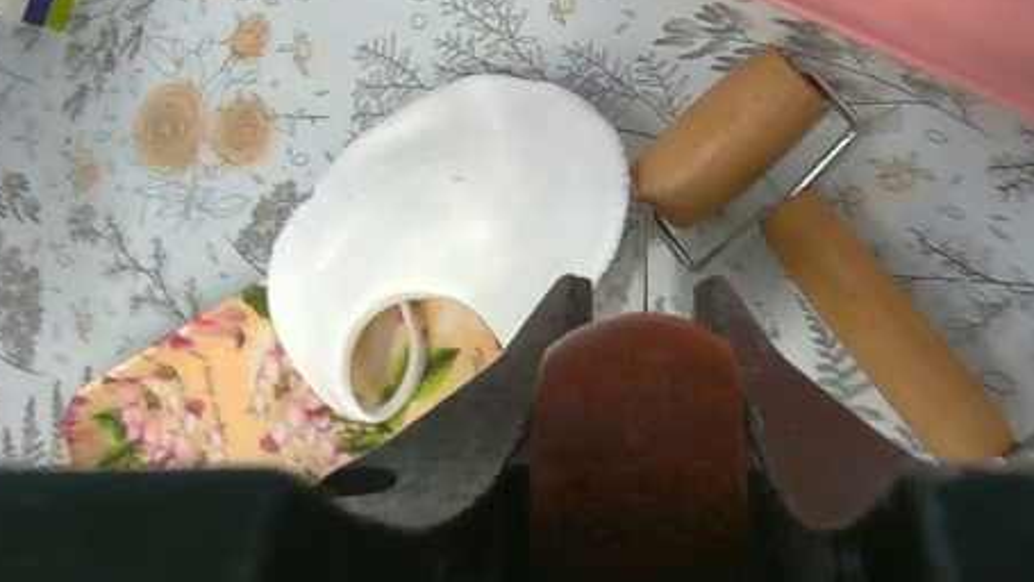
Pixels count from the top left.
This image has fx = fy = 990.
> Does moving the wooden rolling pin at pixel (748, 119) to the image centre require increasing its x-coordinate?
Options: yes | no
no
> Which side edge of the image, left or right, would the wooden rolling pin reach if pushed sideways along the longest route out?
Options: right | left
left
